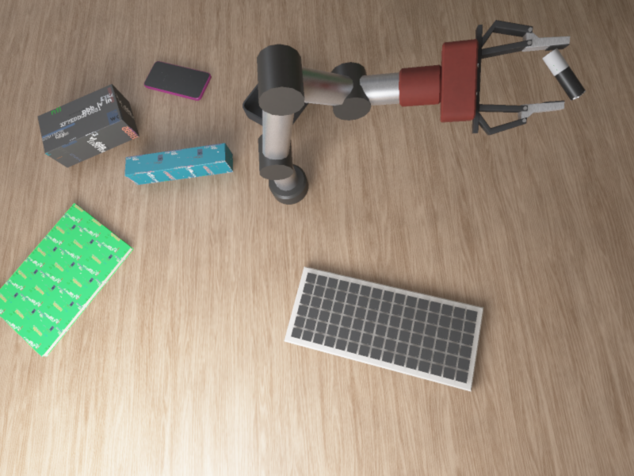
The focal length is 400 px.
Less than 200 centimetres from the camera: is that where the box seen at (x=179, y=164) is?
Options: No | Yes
Yes

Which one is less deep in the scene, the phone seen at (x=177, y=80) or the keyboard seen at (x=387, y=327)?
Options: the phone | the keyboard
the keyboard

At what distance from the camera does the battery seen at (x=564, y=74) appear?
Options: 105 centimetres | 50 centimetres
50 centimetres

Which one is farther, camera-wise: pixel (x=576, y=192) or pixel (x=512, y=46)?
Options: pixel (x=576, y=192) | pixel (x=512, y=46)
pixel (x=576, y=192)

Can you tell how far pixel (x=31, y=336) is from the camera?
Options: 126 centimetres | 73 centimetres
73 centimetres

